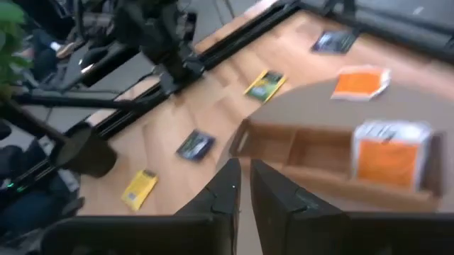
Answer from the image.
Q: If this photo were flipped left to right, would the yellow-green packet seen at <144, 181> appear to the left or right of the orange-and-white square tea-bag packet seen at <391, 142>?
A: right
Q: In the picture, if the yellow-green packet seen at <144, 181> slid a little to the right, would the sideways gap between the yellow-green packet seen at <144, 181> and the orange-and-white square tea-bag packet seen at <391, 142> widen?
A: no
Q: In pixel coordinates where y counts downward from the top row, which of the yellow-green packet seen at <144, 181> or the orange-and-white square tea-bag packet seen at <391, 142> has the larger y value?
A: the yellow-green packet
